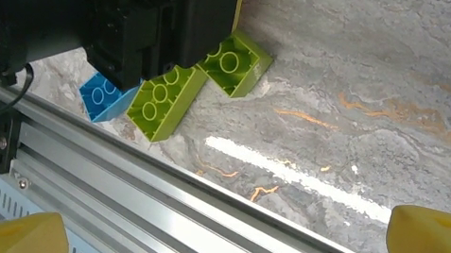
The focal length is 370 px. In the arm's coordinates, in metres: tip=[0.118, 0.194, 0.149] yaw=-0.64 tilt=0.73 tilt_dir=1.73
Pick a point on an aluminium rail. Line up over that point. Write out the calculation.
Aluminium rail: at (230, 200)
Going straight down, the gripper lands at: (356, 157)
Gap right in the image ≈ -0.085 m
Gap up in the image ≈ -0.035 m
Image right, in the arm's axes = (cos(yaw), sin(yaw)) = (cos(-0.64), sin(-0.64)) = (0.802, -0.597)
Image up, in the arm's axes = (-sin(yaw), cos(yaw)) = (0.597, 0.802)
Move = gap right · image right + gap up · image up = -0.085 · (0.802, -0.597) + (-0.035) · (0.597, 0.802) = (-0.089, 0.023) m
Goal = tip + move = (0.118, 0.194) + (-0.089, 0.023) = (0.029, 0.217) m
Distance to move = √((-0.089)² + 0.023²) = 0.092 m
Lined up before moving (within 0.02 m)? 0.092 ≥ 0.02, so no
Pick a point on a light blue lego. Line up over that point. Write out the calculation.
Light blue lego: at (106, 96)
Going straight down, the gripper lands at: (356, 157)
Gap right in the image ≈ -0.180 m
Gap up in the image ≈ 0.038 m
Image right, in the arm's axes = (cos(yaw), sin(yaw)) = (cos(-0.64), sin(-0.64)) = (0.802, -0.597)
Image up, in the arm's axes = (-sin(yaw), cos(yaw)) = (0.597, 0.802)
Move = gap right · image right + gap up · image up = -0.180 · (0.802, -0.597) + 0.038 · (0.597, 0.802) = (-0.122, 0.138) m
Goal = tip + move = (0.118, 0.194) + (-0.122, 0.138) = (-0.004, 0.332) m
Distance to move = √((-0.122)² + 0.138²) = 0.184 m
Lined up before moving (within 0.02 m)? 0.184 ≥ 0.02, so no
